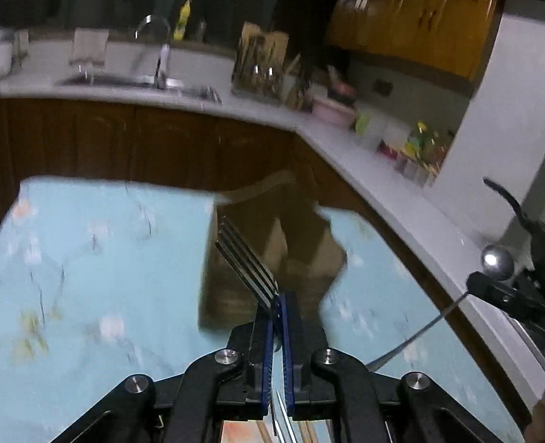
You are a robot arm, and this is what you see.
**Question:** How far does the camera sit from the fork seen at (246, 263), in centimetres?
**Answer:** 10.4cm or so.

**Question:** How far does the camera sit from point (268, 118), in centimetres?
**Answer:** Estimated at 127.8cm.

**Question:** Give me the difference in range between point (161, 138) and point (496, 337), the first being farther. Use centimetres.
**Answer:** Around 77.5cm, I think.

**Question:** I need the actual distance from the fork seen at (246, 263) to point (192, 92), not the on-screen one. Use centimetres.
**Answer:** I get 143.0cm.

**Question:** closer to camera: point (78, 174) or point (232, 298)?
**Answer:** Point (232, 298) is nearer.

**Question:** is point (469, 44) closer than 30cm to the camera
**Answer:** no

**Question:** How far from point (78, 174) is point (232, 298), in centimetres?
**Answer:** Around 121.0cm.

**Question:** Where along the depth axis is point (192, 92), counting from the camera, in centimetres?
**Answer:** The camera is 131.3cm from point (192, 92).

